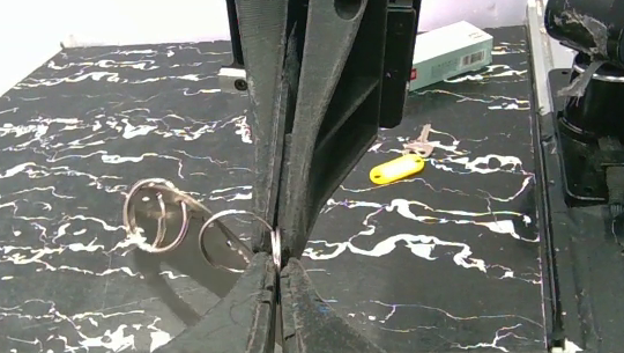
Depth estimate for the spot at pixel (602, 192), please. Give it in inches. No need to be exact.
15 in
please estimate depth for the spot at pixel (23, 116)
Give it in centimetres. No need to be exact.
65 cm
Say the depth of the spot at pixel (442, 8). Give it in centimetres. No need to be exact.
69 cm
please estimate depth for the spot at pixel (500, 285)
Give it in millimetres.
333 mm
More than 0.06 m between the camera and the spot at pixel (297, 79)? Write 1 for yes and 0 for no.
1
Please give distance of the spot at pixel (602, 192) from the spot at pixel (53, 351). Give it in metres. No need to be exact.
0.42 m
